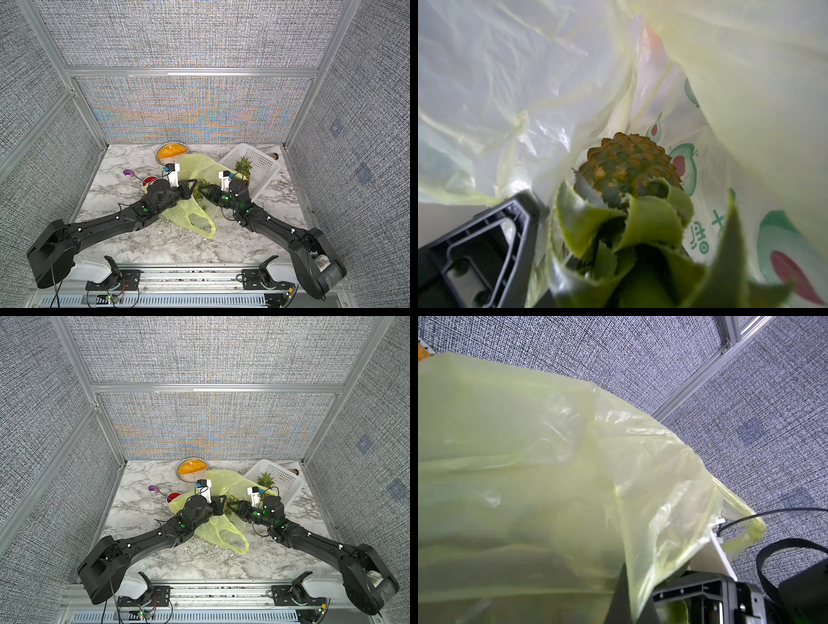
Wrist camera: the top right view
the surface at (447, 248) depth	109 millimeters
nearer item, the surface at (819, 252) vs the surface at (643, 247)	The surface at (643, 247)
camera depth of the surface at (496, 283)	99 millimeters
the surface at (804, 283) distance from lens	150 millimeters
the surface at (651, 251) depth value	67 millimeters
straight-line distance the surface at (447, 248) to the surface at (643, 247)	122 millimeters
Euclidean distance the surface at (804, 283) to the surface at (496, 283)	241 millimeters
